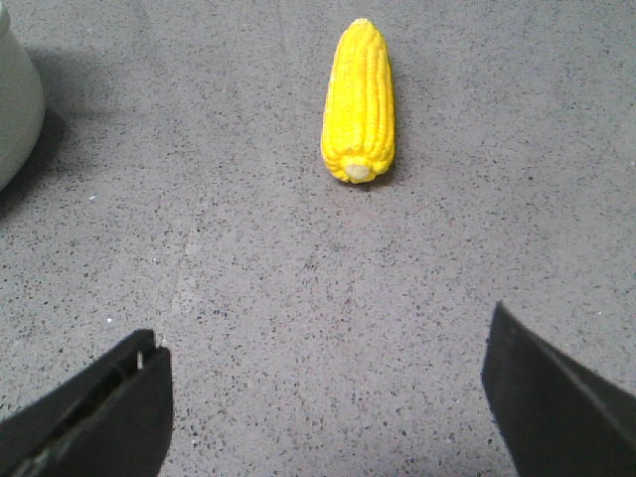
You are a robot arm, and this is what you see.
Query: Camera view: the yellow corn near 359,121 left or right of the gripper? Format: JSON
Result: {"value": "right"}
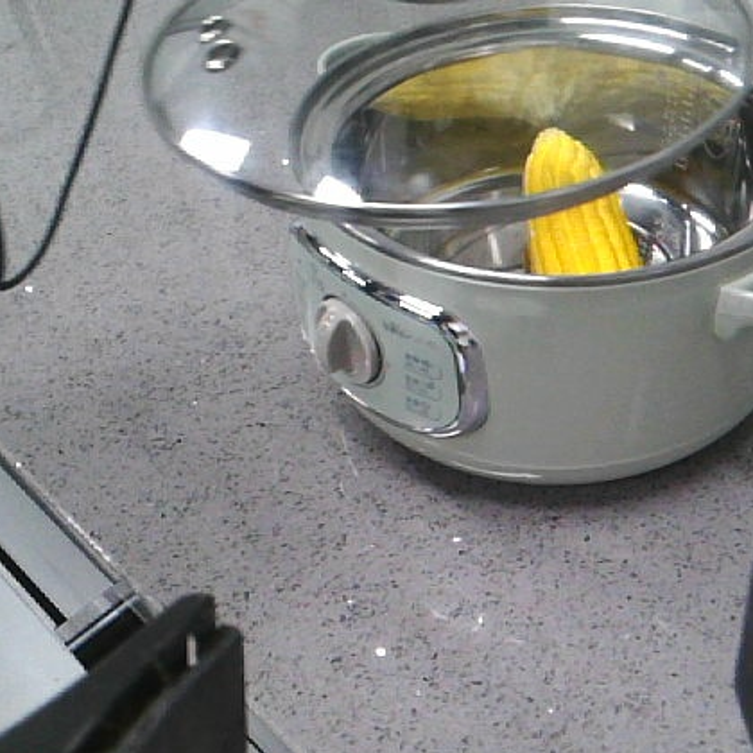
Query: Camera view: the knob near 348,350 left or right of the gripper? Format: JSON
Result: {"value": "left"}
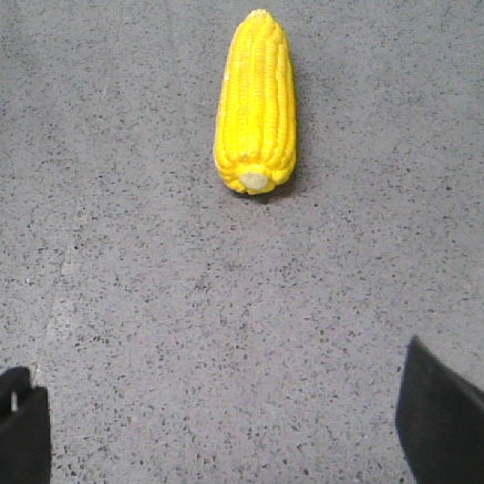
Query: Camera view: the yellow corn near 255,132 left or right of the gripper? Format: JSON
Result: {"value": "right"}
